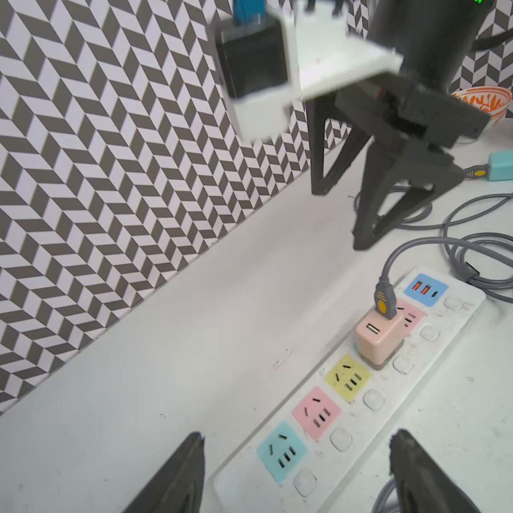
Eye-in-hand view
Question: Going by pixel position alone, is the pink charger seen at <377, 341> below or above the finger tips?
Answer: Above

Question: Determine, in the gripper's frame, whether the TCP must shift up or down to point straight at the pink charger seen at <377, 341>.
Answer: Down

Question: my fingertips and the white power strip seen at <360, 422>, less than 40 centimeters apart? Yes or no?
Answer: Yes

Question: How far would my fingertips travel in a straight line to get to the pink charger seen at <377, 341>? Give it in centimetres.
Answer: 18.5 centimeters

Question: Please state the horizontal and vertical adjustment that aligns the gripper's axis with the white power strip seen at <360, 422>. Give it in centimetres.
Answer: Right: 6.8 centimeters / down: 14.1 centimeters

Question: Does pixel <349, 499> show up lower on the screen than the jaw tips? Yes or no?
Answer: Yes

